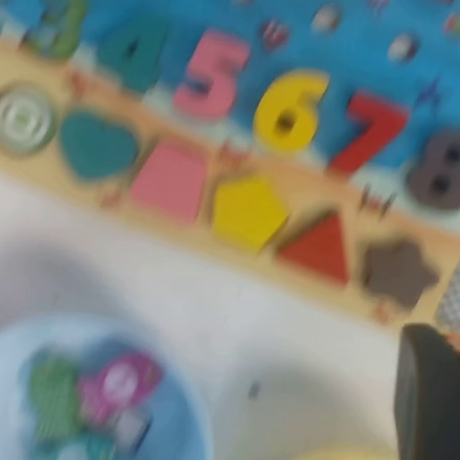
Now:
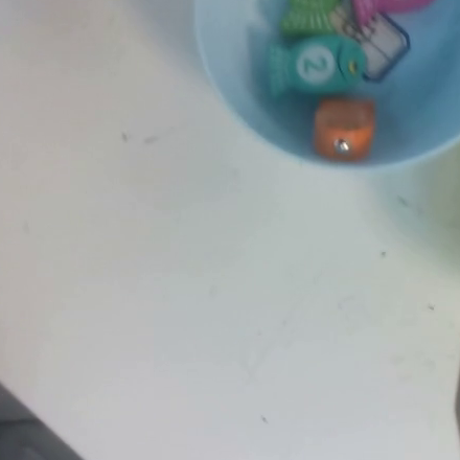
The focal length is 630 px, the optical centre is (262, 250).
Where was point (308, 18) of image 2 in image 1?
[57, 426]
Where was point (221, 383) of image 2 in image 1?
out of view
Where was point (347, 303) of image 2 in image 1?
out of view
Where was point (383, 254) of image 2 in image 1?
out of view
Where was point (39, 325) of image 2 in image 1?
out of view
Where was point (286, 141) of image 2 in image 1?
out of view
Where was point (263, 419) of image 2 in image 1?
out of view
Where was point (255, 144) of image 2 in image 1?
out of view
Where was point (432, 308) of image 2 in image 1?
out of view
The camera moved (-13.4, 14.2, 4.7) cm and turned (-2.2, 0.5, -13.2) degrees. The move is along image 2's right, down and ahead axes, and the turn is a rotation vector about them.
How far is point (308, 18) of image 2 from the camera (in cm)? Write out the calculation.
Match in image 1: (57, 426)
Lens distortion: small
Without the rotation = (57, 426) rotated by (2.2, -0.5, 13.2) degrees = (21, 349)
Shift in y = 349 − 18 = 331 px
Pixels from centre = 349 − 250 = 99 px
Depth = (focal length × move down − pixels from centre × move ahead) / shift = (630 × 14.2 − 99 × 4.7) / 331 = (8946 − 465.3) / 331 = 8480.7 / 331 = 25.6 cm
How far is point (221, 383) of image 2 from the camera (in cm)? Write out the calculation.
Match in image 1: out of view, so can't triangulate
Depth by eye ≈ 28.7 cm
